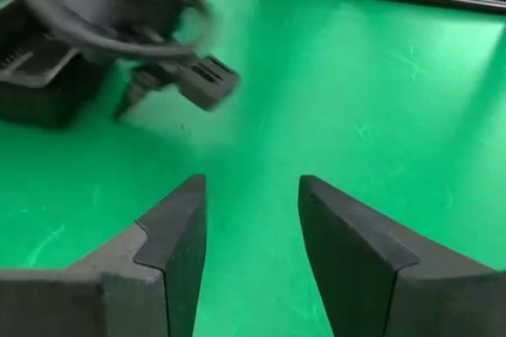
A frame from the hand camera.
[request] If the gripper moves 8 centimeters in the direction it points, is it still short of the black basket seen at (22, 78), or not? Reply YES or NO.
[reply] YES
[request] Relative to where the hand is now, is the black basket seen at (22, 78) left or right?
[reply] left
